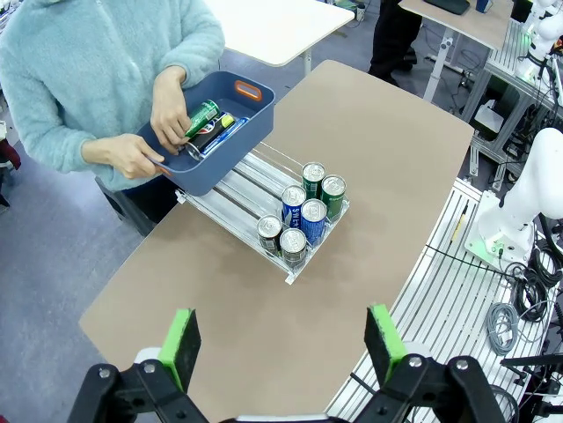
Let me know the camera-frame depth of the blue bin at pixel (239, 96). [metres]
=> 0.738 m.
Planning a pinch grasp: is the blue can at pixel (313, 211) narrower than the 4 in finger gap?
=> yes
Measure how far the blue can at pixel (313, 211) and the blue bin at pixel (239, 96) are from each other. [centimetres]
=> ~34.6 cm
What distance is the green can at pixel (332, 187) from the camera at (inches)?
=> The green can at pixel (332, 187) sits about 25.7 in away.
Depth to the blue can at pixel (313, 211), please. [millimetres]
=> The camera is 628 mm from the blue can at pixel (313, 211).
